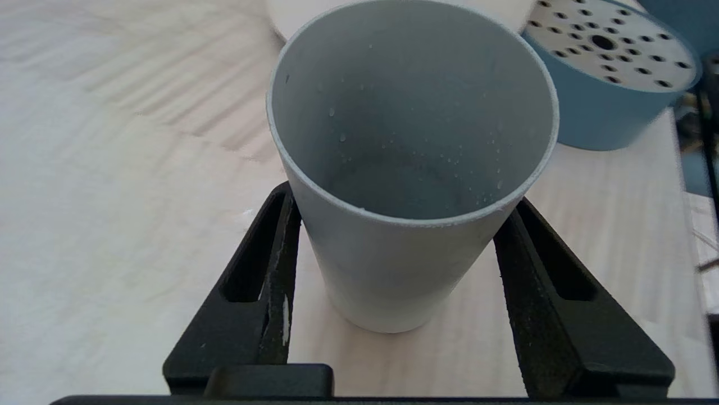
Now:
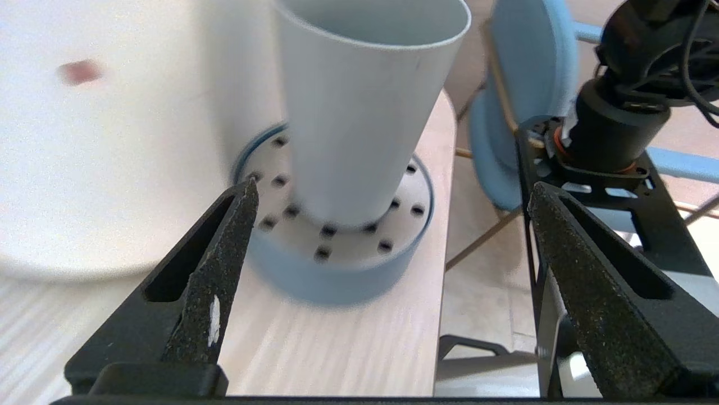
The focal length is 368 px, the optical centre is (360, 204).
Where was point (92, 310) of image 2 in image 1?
hidden
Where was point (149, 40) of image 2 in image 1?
out of view
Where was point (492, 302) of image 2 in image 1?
hidden
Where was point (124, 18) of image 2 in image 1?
out of view
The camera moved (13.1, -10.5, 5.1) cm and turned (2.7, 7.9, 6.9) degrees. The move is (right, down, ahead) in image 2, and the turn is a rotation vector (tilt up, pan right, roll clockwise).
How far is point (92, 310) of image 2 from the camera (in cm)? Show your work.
Match in image 1: hidden, so can't triangulate
Depth by eye ≈ 21.9 cm
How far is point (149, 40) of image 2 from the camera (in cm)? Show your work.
Match in image 1: out of view, so can't triangulate
Depth by eye ≈ 14.5 cm
